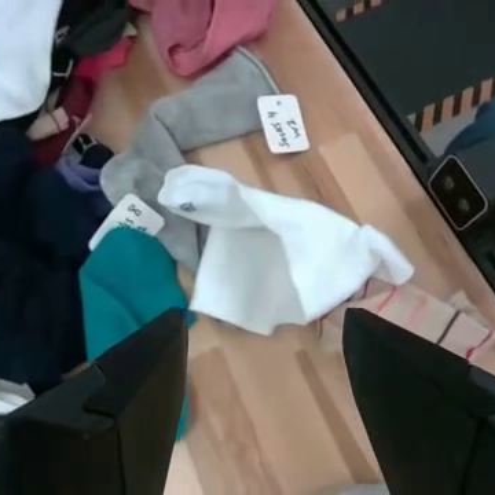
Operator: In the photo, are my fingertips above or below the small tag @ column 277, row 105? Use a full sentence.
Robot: In the photo, the fingertips are below the small tag @ column 277, row 105.
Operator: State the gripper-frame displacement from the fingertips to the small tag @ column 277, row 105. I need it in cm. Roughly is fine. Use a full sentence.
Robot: The fingertips need to go 3 cm right, 4 cm up and 28 cm forward.
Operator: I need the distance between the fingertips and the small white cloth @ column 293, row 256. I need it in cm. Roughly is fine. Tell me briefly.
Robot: About 17 cm.
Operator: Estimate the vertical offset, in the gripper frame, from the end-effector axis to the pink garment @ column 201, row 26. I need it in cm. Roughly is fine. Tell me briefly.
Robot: Shift 11 cm up to line up.
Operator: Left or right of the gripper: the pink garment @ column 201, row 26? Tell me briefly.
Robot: Left, I think.
